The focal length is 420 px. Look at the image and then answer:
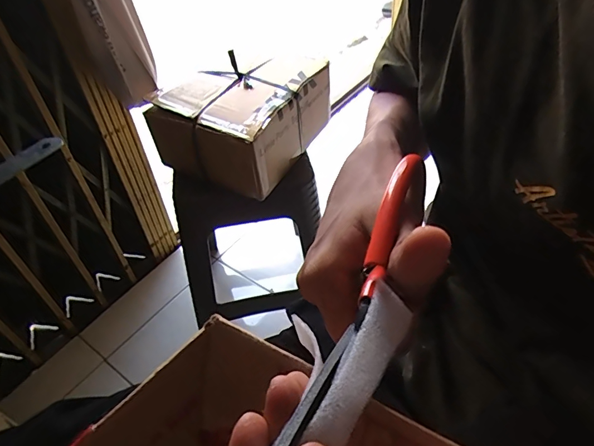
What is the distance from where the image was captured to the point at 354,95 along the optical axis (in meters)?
2.035

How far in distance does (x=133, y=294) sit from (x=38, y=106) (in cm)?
57.8

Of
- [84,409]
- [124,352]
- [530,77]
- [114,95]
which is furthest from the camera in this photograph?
[124,352]

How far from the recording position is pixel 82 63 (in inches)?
34.35

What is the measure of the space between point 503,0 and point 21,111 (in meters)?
0.845

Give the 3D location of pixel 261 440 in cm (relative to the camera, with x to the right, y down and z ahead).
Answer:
(-1.1, 7.0, 13.4)

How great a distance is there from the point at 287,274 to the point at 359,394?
4.367 ft

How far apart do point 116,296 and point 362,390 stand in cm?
118.6

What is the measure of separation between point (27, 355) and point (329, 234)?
1.091m

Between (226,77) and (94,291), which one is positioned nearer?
(226,77)

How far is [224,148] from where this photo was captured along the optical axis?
0.702m

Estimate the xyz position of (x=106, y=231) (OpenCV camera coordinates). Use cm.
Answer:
(-49.9, 2.3, 109.0)

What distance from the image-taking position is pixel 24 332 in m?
1.116

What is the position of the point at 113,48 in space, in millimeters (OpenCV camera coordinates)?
(-333, -317, 758)

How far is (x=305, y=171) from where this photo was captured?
0.821m

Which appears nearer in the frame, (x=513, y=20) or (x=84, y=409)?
(x=513, y=20)

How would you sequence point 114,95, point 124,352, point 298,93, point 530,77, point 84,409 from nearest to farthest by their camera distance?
point 530,77, point 84,409, point 298,93, point 114,95, point 124,352

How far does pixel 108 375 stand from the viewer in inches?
41.54

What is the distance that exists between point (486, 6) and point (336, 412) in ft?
0.691

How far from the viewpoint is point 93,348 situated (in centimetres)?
105.3

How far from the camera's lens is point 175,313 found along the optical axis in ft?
3.862

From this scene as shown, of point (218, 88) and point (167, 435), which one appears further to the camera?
point (218, 88)

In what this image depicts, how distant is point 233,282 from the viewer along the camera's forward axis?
4.495 ft
